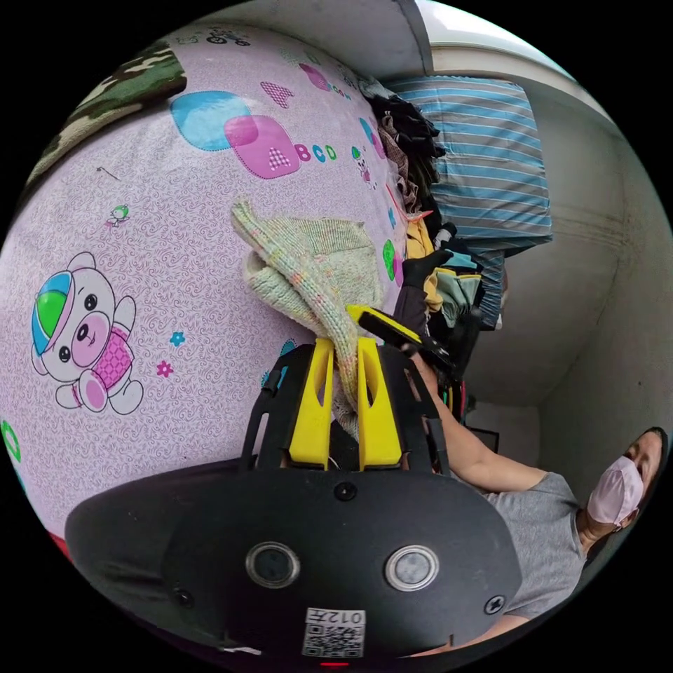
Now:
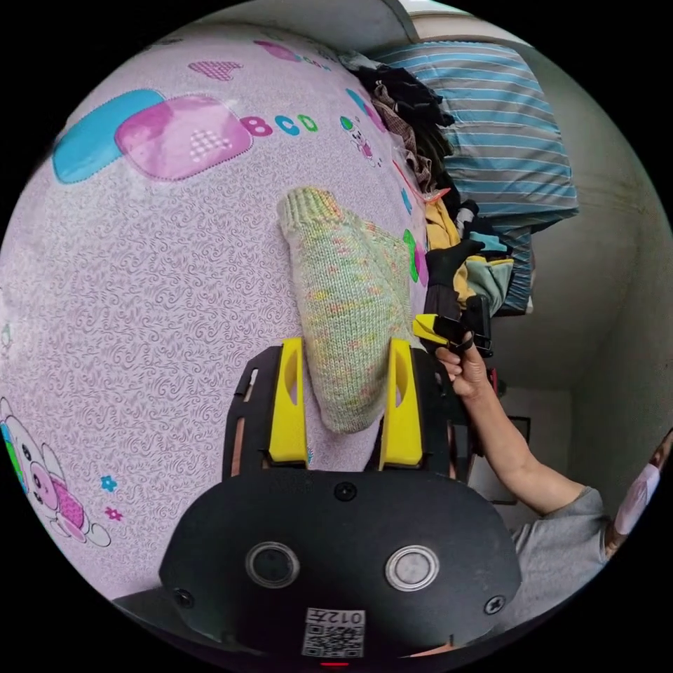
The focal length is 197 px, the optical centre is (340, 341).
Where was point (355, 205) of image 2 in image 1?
[353, 216]
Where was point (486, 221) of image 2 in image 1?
[462, 242]
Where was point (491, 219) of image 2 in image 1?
[467, 241]
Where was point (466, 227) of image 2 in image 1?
[443, 245]
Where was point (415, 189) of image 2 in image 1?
[401, 209]
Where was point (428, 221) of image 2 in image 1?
[409, 236]
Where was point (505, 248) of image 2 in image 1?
[475, 265]
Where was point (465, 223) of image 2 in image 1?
[442, 241]
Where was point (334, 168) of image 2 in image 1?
[343, 189]
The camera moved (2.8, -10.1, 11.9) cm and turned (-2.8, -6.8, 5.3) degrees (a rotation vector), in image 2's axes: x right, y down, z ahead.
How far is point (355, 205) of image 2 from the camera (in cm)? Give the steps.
Match in image 1: (353, 216)
Lens distortion: too large to triangulate
Depth by eye ≈ 28.3 cm
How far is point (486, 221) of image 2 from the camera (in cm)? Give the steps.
Match in image 1: (462, 242)
Lens distortion: too large to triangulate
Depth by eye ≈ 80.7 cm
